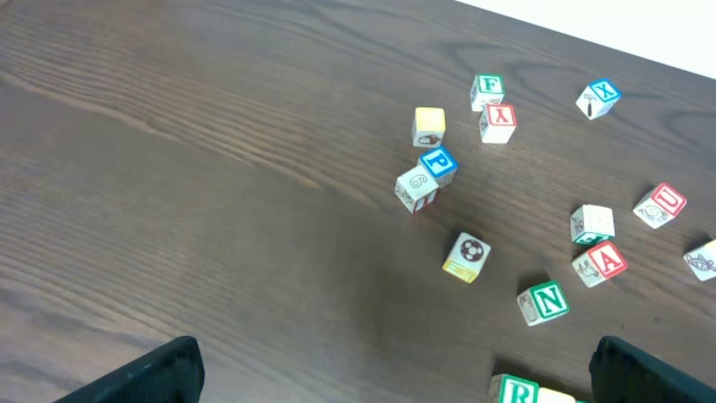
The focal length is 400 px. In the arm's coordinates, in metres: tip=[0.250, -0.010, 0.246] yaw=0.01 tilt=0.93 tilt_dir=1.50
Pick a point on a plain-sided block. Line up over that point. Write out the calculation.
Plain-sided block: pixel (715, 258)
Where the gripper would land: (356, 402)
Offset right in the image ≈ 0.336 m
Offset up in the image ≈ 0.128 m
Image right, in the arm's axes = (cos(yaw), sin(yaw)) = (cos(0.01), sin(0.01)) = (1.000, 0.010)
Image up, in the arm's axes = (-sin(yaw), cos(yaw)) = (-0.010, 1.000)
Move = offset right * image right + offset up * image up = 0.336 * (1.000, 0.010) + 0.128 * (-0.010, 1.000) = (0.335, 0.131) m
Goal = tip + move = (0.250, -0.010) + (0.335, 0.131) = (0.585, 0.121) m
Length of the move = sqrt(0.335^2 + 0.131^2) = 0.360 m
Lined up before moving (within 0.02 m)? 0.360 >= 0.02, so no
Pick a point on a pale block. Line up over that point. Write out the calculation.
Pale block: pixel (590, 219)
Where the gripper would land: (356, 402)
Offset right in the image ≈ 0.217 m
Offset up in the image ≈ 0.163 m
Image right, in the arm's axes = (cos(yaw), sin(yaw)) = (cos(0.01), sin(0.01)) = (1.000, 0.010)
Image up, in the arm's axes = (-sin(yaw), cos(yaw)) = (-0.010, 1.000)
Move = offset right * image right + offset up * image up = 0.217 * (1.000, 0.010) + 0.163 * (-0.010, 1.000) = (0.215, 0.165) m
Goal = tip + move = (0.250, -0.010) + (0.215, 0.165) = (0.465, 0.155) m
Length of the move = sqrt(0.215^2 + 0.165^2) = 0.271 m
Lined up before moving (within 0.02 m)? 0.271 >= 0.02, so no
